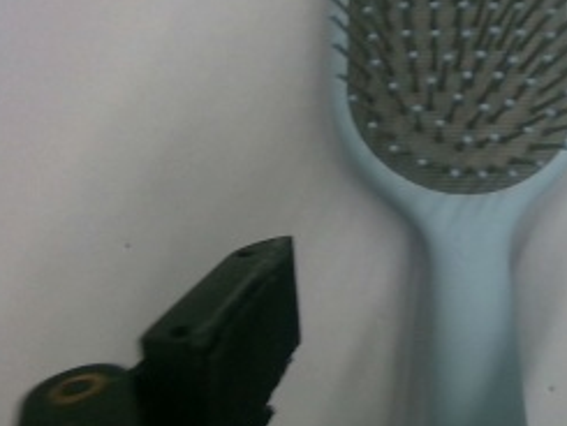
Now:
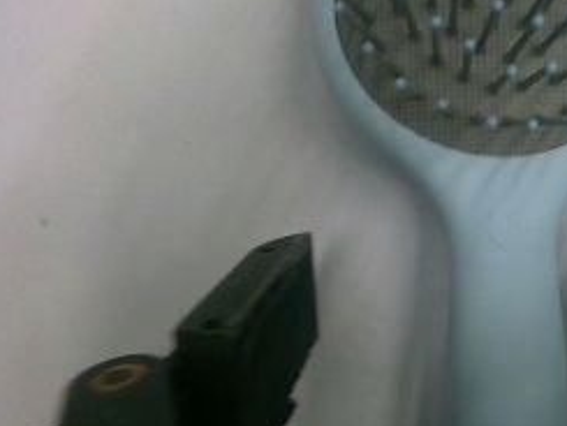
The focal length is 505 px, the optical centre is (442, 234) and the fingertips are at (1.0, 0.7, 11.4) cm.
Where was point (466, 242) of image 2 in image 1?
[440, 258]
